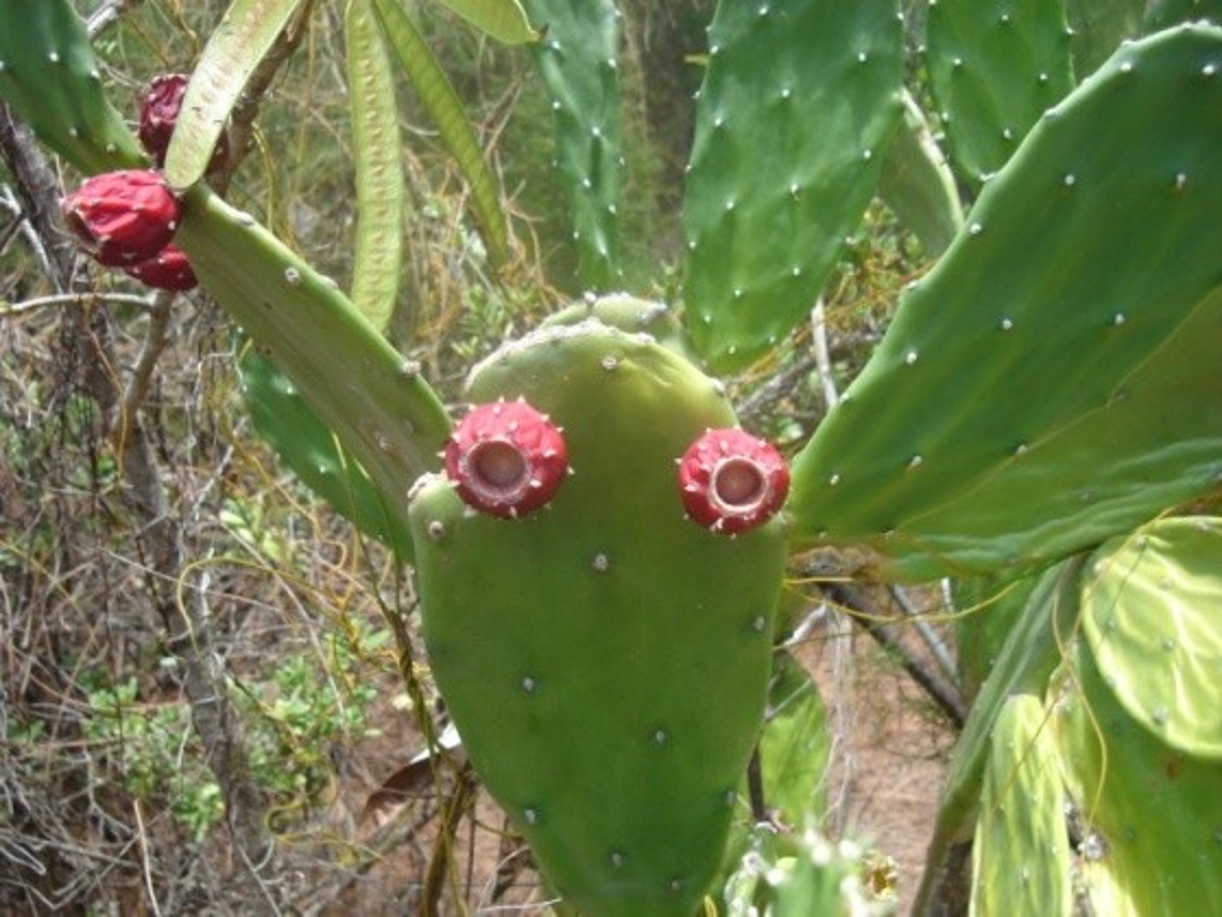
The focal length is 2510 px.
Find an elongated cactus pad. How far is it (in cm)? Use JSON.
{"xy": [603, 629], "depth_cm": 102.3}
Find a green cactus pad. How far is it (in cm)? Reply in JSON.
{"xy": [317, 343], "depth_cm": 100.4}
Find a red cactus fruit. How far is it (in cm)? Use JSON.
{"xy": [507, 459], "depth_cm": 96.0}
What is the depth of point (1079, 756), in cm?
118.5
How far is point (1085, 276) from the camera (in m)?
1.033
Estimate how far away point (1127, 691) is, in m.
1.144
